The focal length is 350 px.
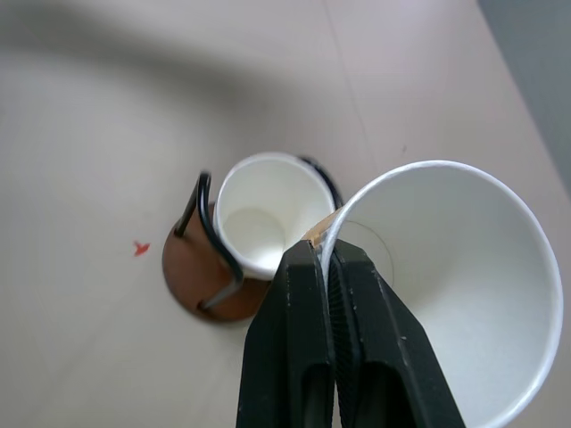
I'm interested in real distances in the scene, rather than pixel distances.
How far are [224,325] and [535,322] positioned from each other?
23.2 centimetres

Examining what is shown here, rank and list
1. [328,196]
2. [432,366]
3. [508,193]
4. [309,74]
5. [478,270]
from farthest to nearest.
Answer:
[309,74]
[328,196]
[478,270]
[508,193]
[432,366]

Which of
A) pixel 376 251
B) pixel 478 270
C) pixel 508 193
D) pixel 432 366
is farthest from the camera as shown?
pixel 376 251

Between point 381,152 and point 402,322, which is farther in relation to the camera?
point 381,152

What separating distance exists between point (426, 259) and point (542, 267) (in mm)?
40

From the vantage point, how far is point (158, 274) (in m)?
0.28

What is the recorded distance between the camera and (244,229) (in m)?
0.32

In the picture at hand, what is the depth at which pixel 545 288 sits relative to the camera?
93mm

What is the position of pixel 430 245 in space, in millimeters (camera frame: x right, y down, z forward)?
(53, 11, 124)

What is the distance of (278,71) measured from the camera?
1.342 feet

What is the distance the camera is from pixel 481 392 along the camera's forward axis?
0.299 feet

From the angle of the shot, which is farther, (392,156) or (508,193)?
(392,156)

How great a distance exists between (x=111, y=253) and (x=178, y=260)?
5.1cm

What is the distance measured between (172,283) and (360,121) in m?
0.30

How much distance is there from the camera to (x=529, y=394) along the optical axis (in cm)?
8.4

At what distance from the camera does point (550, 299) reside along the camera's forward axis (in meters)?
0.09

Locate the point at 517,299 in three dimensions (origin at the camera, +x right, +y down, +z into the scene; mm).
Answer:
(67, 24, 99)

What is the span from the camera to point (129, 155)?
0.30 m

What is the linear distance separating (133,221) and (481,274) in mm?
254

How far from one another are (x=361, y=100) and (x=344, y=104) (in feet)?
0.10

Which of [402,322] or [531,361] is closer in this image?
[402,322]

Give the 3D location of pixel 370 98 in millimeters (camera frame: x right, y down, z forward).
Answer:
(117, -154, 460)

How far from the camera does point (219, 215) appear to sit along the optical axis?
22.3 cm
